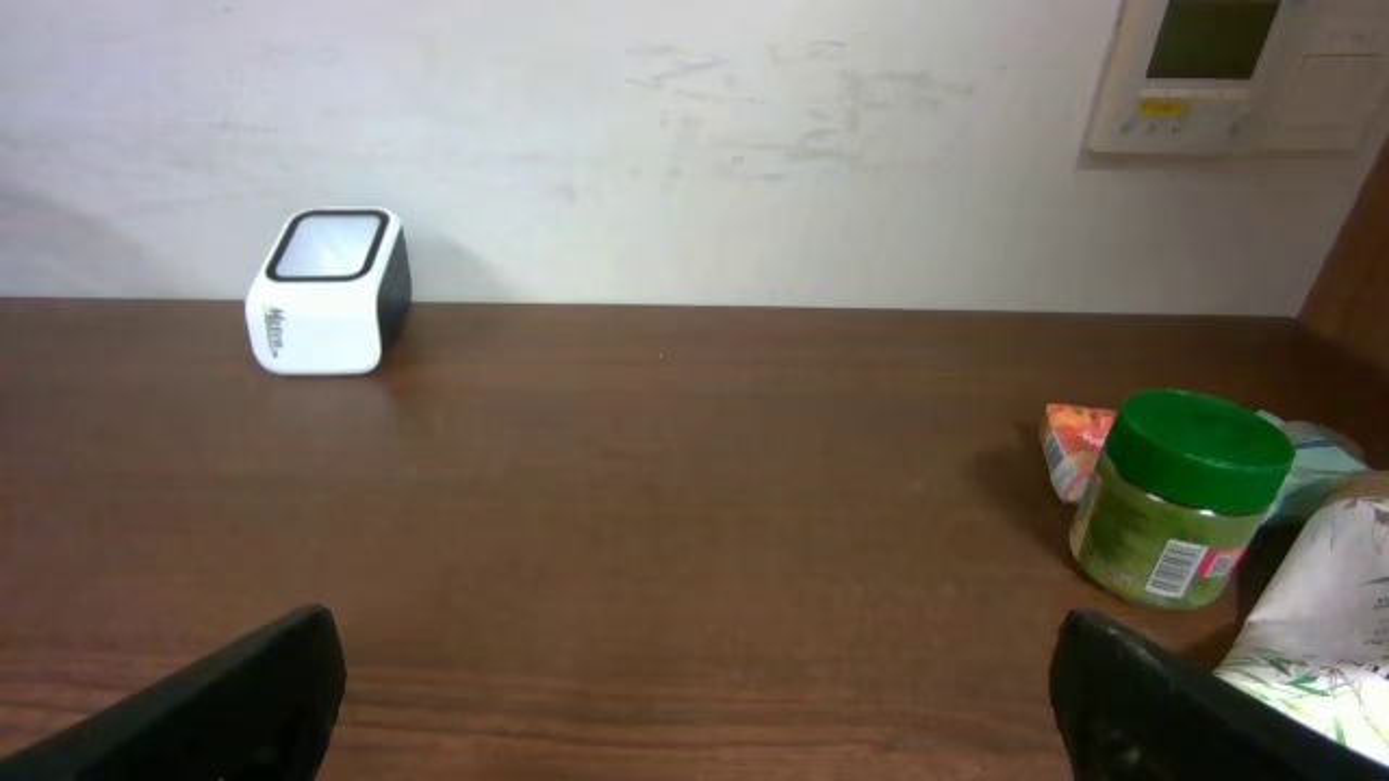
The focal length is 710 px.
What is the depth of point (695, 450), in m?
0.441
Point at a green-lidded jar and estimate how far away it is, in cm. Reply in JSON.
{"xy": [1199, 456], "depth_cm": 28.4}
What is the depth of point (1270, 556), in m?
0.362
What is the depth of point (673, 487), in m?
0.409
